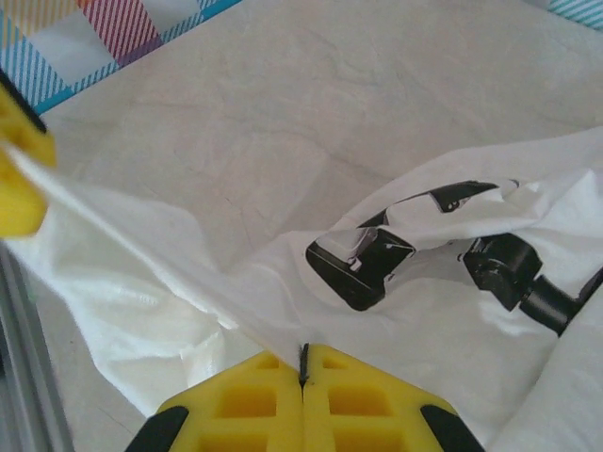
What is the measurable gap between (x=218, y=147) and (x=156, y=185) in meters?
0.087

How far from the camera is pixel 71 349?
0.352 m

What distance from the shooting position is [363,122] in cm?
43.1

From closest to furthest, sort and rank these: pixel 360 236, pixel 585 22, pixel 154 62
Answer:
pixel 360 236 < pixel 585 22 < pixel 154 62

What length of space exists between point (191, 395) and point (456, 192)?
281 mm

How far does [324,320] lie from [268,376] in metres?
0.240

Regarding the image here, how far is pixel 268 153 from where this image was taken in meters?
0.433

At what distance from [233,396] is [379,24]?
1.853ft

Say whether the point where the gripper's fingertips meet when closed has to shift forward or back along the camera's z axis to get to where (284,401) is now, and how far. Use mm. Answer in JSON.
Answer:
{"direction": "back", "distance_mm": 28}

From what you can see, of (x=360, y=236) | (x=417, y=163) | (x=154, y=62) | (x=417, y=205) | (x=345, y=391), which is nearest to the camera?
(x=345, y=391)

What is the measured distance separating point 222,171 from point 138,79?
0.254 m

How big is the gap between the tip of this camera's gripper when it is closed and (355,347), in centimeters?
22.3

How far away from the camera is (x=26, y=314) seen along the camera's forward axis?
38.1cm

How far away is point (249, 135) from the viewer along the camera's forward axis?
0.454 metres

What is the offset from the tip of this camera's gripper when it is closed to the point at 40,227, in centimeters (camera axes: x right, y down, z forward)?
(-8.8, -3.5, 3.0)

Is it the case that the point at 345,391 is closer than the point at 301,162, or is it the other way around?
the point at 345,391

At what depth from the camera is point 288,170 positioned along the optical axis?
0.415 m

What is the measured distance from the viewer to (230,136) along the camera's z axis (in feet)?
1.506

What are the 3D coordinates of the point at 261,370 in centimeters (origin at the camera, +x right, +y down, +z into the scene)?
(-0.7, 3.0, 7.7)

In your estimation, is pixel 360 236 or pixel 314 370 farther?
pixel 360 236

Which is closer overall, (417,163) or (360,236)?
(360,236)

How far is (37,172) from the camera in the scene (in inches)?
4.66

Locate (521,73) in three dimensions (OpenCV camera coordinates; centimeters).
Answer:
(26.1, -17.8, 42.6)

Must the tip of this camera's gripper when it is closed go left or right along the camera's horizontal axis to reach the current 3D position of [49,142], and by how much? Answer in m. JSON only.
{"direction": "left", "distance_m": 0.095}

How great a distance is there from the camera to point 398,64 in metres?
0.471

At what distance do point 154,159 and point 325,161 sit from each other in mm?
218

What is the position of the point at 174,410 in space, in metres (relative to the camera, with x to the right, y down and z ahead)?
(-0.021, 0.031, 0.063)
